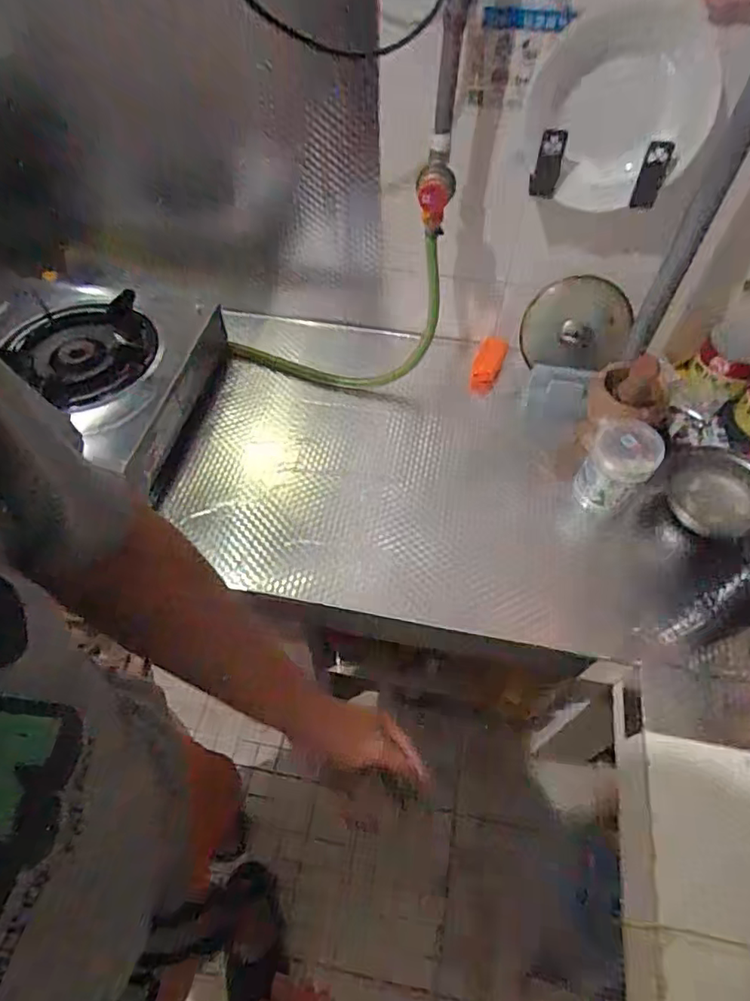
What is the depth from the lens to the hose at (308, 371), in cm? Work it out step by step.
Edges: (231, 356), (438, 243)
True size across the line of sight ≈ 36.9 cm
Apparent size = sqrt((438 - 231)^2 + (356 - 243)^2) = 236 px
Focal length ≈ 570 px
Depth = focal length * true size / apparent size = 570 * 36.9 / 236 = 89.1 cm
